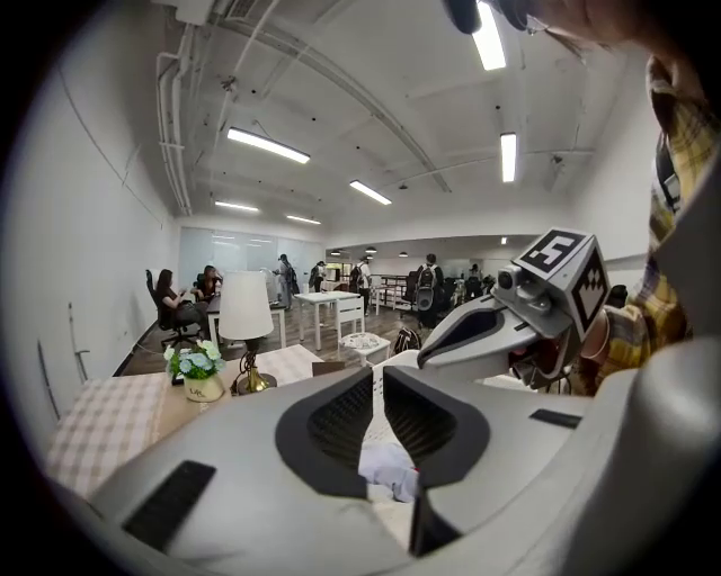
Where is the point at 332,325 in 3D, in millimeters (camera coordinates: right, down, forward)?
(-779, 862, 3240)

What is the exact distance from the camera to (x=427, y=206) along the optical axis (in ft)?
12.94

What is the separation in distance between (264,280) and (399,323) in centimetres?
333.9

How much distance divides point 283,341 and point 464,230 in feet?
13.58

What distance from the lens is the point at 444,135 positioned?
1.89 metres

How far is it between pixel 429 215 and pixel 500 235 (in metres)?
1.75

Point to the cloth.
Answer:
(388,466)

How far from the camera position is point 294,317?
3.52 meters

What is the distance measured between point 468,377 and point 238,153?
3992 mm

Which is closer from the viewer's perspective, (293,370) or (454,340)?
(454,340)

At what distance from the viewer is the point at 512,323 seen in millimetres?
126

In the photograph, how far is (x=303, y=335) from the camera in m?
2.64

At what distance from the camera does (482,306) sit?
0.555ft

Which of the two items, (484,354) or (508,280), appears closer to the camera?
(484,354)

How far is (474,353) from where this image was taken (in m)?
0.12

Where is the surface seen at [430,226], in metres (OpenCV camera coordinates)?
(1.449, -1.383, 3.996)

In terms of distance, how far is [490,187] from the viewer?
3.11 metres

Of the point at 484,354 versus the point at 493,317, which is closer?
the point at 484,354
